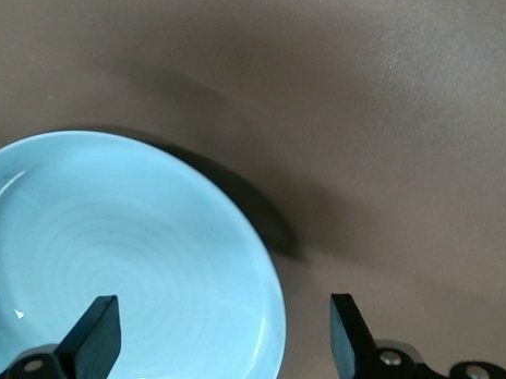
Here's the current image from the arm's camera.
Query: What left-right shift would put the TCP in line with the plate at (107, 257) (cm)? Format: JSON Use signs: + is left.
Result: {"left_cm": 6.5}
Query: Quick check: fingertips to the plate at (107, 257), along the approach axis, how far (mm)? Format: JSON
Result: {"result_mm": 58}
